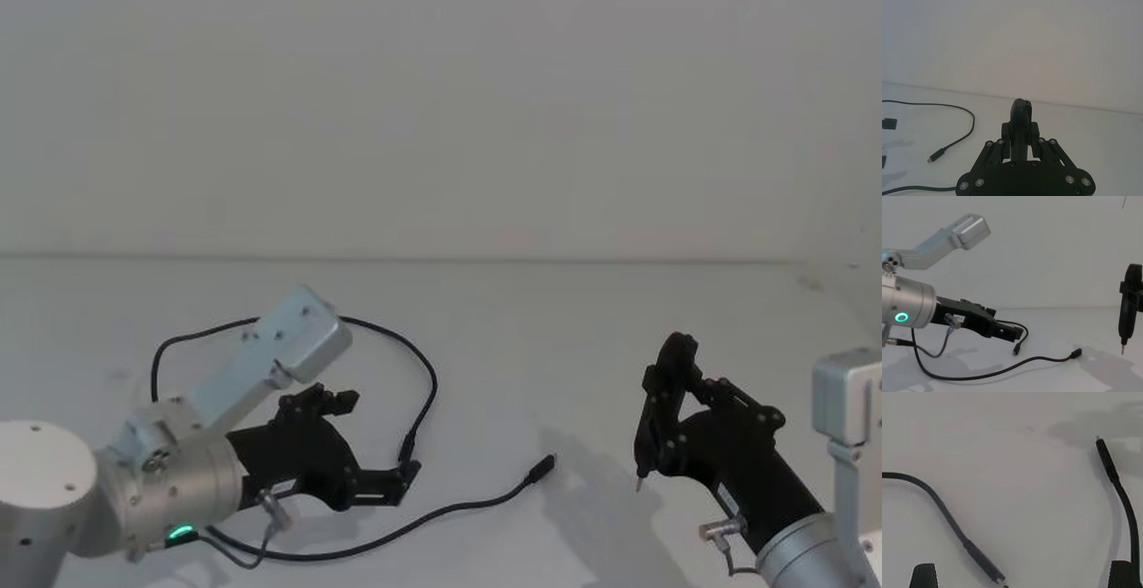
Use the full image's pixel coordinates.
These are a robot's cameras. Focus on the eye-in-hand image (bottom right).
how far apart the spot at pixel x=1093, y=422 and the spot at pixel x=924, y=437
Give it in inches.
About 5.6 in, straight-line.
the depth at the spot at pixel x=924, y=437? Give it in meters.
0.349 m, roughly.
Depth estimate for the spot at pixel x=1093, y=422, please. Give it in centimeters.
Close to 33.0 cm.
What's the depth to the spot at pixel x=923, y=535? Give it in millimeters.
Approximately 285 mm.
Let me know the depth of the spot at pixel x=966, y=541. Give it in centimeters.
Depth: 26.9 cm.
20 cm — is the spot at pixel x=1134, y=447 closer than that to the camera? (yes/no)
No.
